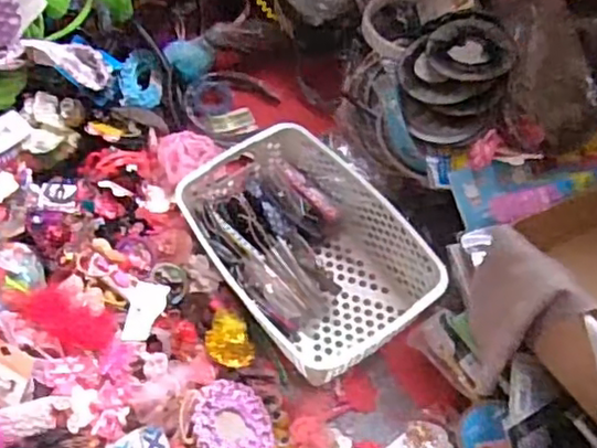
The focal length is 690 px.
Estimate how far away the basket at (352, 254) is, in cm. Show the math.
Edges: (226, 149), (385, 345)
Physical span ≈ 30.4 cm
Span in the image = √((385 − 226)² + (345 − 149)²) = 252 px
Distance = focal length × physical span ÷ span in the image = 690 × 30.4 ÷ 252 = 83.2 cm
